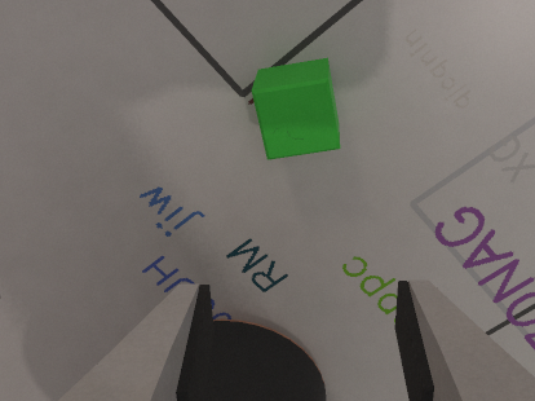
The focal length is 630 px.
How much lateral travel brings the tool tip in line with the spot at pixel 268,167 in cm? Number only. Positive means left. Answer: 1.1
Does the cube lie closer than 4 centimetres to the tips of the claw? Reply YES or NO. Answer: NO.
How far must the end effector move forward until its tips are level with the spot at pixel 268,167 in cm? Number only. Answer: 9.5
